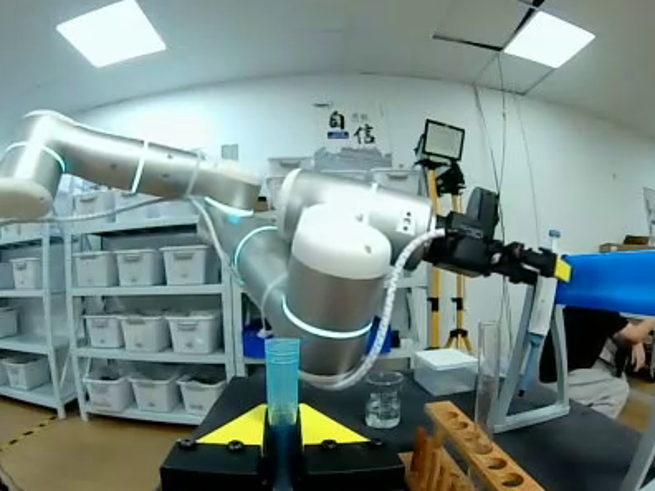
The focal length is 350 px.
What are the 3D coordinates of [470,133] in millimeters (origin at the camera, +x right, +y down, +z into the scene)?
(1225, -967, 2689)

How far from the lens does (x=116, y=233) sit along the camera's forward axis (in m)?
2.226

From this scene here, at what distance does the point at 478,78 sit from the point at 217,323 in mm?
2891

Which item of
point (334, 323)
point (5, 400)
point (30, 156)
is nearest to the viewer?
point (334, 323)

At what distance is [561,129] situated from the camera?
2.782 m

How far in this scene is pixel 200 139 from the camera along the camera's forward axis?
257.0cm

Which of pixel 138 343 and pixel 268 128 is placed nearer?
pixel 138 343

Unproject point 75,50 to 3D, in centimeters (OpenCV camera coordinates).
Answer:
(-173.4, -149.9, 173.8)

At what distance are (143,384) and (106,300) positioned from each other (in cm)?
87.6

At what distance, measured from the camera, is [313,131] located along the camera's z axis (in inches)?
103.07

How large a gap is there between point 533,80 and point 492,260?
3107 millimetres

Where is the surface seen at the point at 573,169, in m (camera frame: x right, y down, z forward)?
(2.424, -0.804, 2.747)

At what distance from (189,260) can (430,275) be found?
1419 mm

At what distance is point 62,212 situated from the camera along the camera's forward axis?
199.6 cm

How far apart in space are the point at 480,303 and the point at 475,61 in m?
1.937

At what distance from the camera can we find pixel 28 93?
1990 mm

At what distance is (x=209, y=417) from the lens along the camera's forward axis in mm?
541

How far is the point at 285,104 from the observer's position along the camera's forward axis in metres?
2.632

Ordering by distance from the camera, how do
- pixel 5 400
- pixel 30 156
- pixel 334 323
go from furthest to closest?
pixel 5 400 → pixel 30 156 → pixel 334 323

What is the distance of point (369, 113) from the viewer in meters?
2.659

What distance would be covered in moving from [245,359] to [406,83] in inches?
97.86

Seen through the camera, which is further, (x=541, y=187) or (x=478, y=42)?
(x=541, y=187)

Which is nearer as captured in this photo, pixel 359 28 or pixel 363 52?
pixel 359 28
